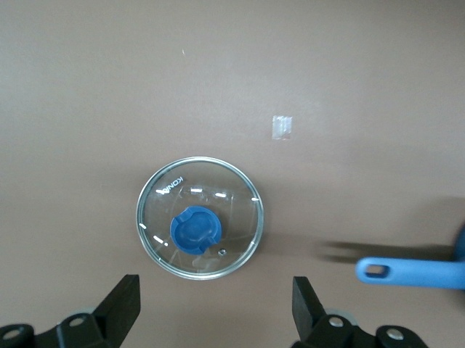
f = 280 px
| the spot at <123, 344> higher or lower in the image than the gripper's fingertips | lower |
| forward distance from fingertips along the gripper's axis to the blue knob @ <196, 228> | 17.1 centimeters |
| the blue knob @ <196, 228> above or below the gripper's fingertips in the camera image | above |
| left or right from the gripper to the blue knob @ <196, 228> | left |
